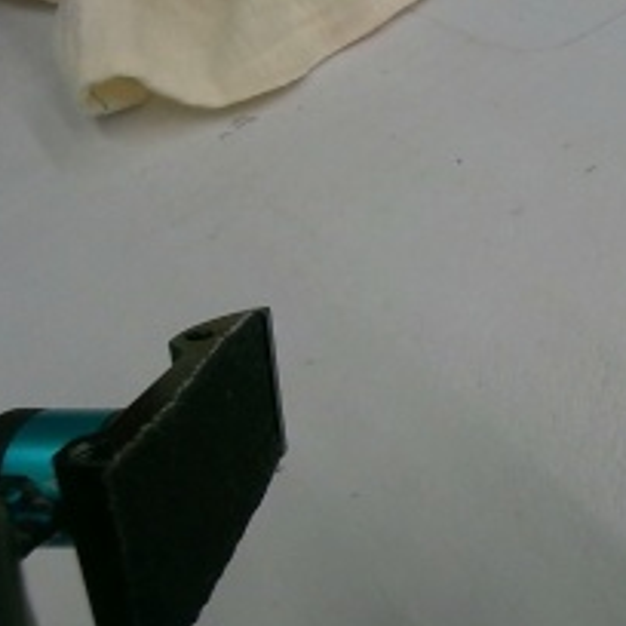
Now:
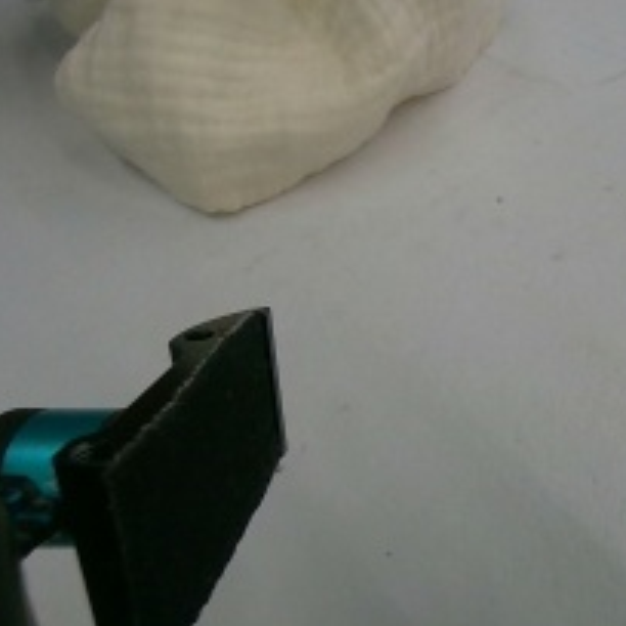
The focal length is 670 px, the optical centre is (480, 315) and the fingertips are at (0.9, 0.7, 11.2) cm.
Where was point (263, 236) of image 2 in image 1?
[225, 202]
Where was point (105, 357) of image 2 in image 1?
[76, 331]
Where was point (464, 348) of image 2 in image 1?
[430, 302]
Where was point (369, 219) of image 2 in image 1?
[330, 182]
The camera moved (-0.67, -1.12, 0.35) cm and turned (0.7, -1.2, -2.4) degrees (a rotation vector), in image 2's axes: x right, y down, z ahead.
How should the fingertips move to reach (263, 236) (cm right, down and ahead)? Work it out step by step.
Same point in image 1: (225, 202)
Lens distortion: small
With the camera's turn undone = (225, 202) rotated by (-0.7, 1.2, 2.4) degrees = (246, 201)
Disparity in y = 201 − 236 = -35 px
Pixels from centre = 201 − 315 = -114 px
Depth = (focal length × move down − pixels from centre × move ahead) / disparity = (670 × (-1.12) − (-114) × 0.35) / (-35) = (-750.4 − (-39.9)) / (-35) = -710.5 / (-35) = 20.3 cm
Right of the camera = (x − centre x) × depth / focal length = (263 − 480) × 20.3 / 670 = -6.6 cm
Down from the camera = (y − centre y) × depth / focal length = (236 − 315) × 20.3 / 670 = -2.4 cm
From the fingertips = (right, down, depth) − fingertips = (-6.6, -2.4, 20.3) − (0.9, 0.7, 11.2) = (-7.5, -3.1, 9.1) cm
Between the fingers? no
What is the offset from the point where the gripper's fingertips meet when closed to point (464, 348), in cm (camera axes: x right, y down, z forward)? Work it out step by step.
Same point in image 1: (430, 302)
Lens distortion: small
With the camera's turn undone = (430, 302) rotated by (-0.7, 1.2, 2.4) degrees = (445, 308)
Disparity in y = 308 − 348 = -40 px
Pixels from centre = 308 − 315 = -7 px
Depth = (focal length × move down − pixels from centre × move ahead) / disparity = (670 × (-1.12) − (-7) × 0.35) / (-40) = (-750.4 − (-2.45)) / (-40) = -747.95 / (-40) = 18.7 cm
Right of the camera = (x − centre x) × depth / focal length = (464 − 480) × 18.7 / 670 = -0.4 cm
Down from the camera = (y − centre y) × depth / focal length = (348 − 315) × 18.7 / 670 = 0.9 cm
From the fingertips = (right, down, depth) − fingertips = (-0.4, 0.9, 18.7) − (0.9, 0.7, 11.2) = (-1.3, 0.2, 7.5) cm
Between the fingers? no
